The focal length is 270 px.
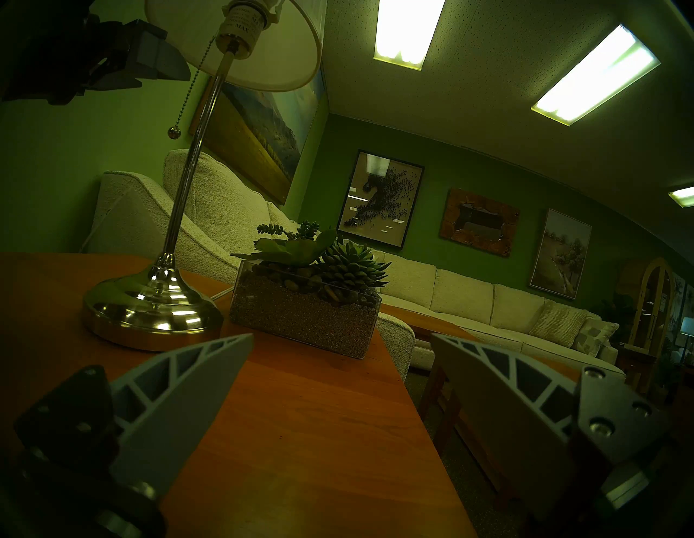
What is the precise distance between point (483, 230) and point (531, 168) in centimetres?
101.3

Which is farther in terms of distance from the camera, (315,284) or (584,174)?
(584,174)

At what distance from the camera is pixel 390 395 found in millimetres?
278

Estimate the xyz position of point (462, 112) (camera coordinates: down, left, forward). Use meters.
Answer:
(-1.462, -1.154, 2.368)

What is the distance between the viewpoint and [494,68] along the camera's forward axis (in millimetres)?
1741

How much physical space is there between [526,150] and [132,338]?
11.344 ft

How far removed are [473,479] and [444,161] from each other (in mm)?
2898

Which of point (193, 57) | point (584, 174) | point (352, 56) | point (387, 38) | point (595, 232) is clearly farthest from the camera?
point (595, 232)

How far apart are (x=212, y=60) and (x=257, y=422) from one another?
0.462m

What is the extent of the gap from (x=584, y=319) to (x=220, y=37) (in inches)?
127.64

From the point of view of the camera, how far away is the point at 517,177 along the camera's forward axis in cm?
287.6

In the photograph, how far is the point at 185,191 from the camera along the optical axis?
267 mm

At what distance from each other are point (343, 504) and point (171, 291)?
251 mm

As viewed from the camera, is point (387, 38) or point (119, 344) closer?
point (119, 344)

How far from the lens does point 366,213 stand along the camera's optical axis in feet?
9.399

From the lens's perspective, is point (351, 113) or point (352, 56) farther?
point (351, 113)

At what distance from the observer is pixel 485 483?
987mm

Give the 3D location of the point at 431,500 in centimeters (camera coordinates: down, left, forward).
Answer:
(14.9, -5.6, 14.1)

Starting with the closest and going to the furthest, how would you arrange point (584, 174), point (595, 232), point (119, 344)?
point (119, 344)
point (584, 174)
point (595, 232)

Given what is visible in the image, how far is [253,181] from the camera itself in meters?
1.582

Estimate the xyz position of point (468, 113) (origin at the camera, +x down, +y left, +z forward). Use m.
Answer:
(-1.454, -1.206, 2.349)

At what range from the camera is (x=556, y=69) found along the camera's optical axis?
4.890 ft

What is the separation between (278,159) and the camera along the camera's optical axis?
1.813 metres
